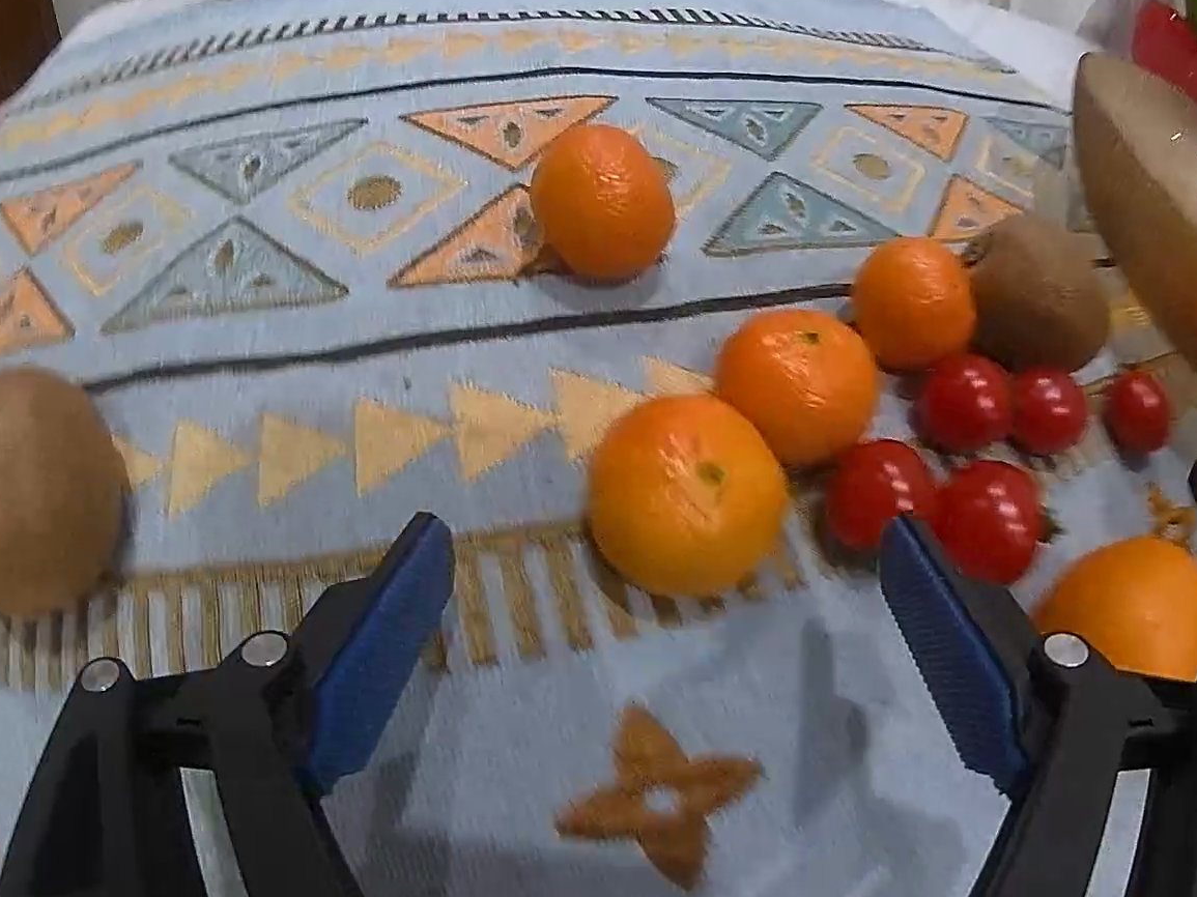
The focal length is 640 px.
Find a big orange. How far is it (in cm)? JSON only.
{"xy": [684, 482], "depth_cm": 12.3}
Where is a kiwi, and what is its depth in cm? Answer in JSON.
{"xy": [1041, 304], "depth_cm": 17.4}
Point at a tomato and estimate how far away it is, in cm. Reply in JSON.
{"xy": [961, 411], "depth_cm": 16.6}
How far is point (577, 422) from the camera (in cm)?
16.2
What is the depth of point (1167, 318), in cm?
20.6
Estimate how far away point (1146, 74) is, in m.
0.293
